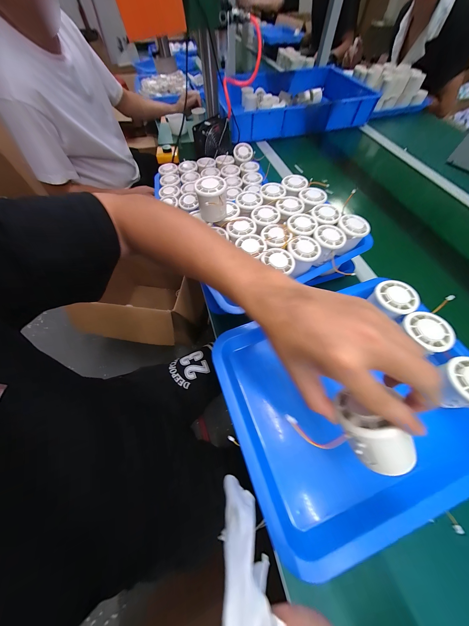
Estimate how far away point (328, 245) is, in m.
0.353
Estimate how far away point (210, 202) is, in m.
0.343
